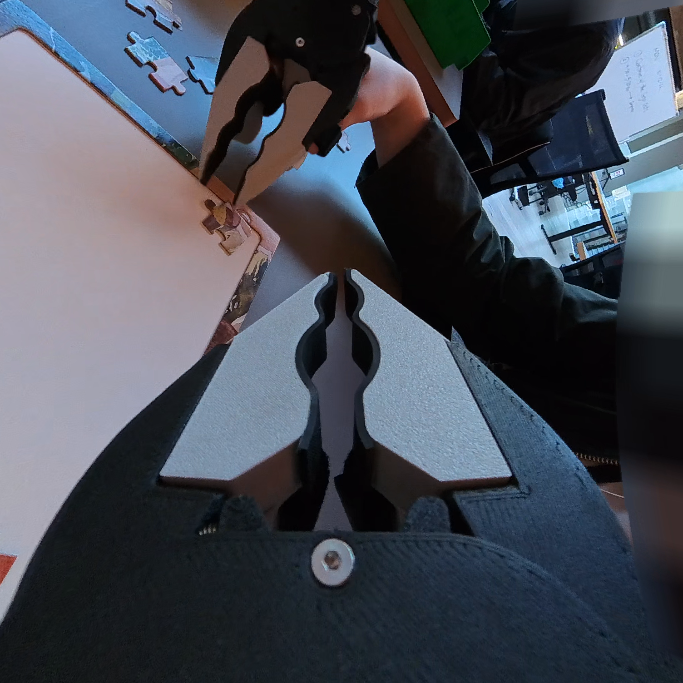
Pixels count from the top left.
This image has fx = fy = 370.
**So which is further, the spot at (547,455) or the spot at (95,614)?
[A] the spot at (95,614)
[B] the spot at (547,455)**
[B]

**How far does the spot at (150,263) sit from the spot at (190,503)?
[A] 211 mm
[B] 113 mm
[C] 393 mm**
[A]

**How far away does the spot at (190,503) sit from the point where this was shot?
[A] 65 mm
[B] 29 mm**
[A]

